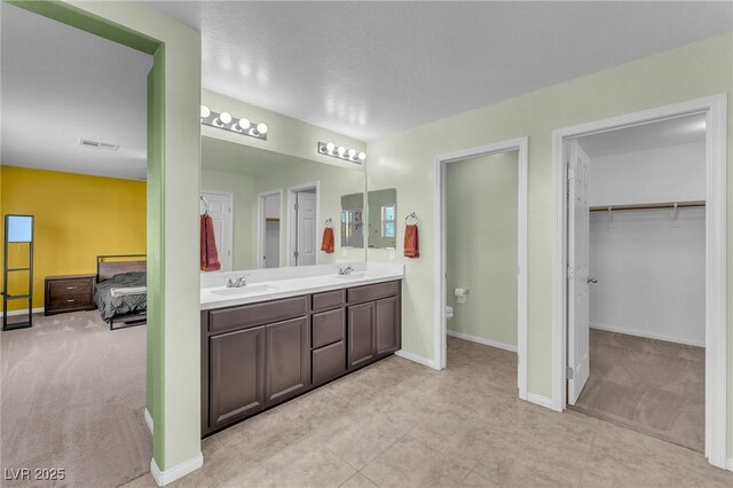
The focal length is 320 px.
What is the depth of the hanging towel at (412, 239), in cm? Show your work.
Endpoints: (411, 224), (411, 258)
True size ≈ 35.1 cm
Size in the image = 258 − 224 = 34 px
Distance = focal length × true size / size in the image = 320 × 35.1 / 34 = 330.4 cm
